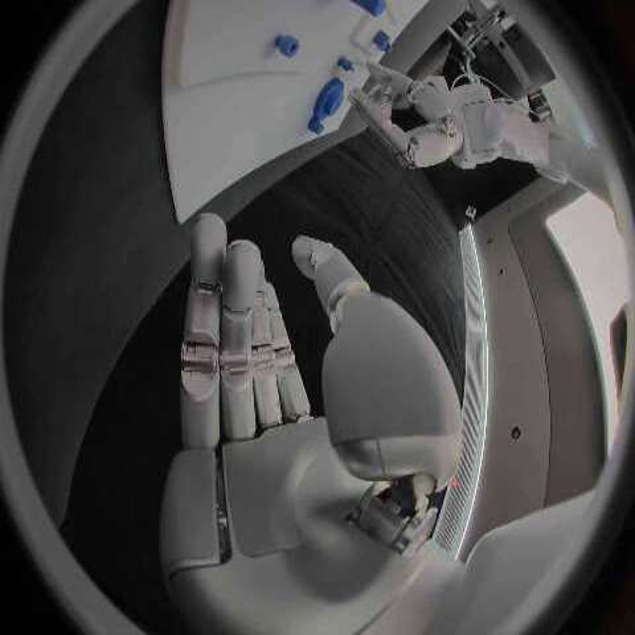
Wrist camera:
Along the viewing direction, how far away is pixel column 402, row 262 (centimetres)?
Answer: 110.0 cm
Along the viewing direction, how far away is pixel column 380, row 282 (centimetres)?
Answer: 96.2 cm
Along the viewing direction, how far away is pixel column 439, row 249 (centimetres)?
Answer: 141.5 cm
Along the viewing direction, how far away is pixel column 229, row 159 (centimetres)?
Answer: 14.9 cm
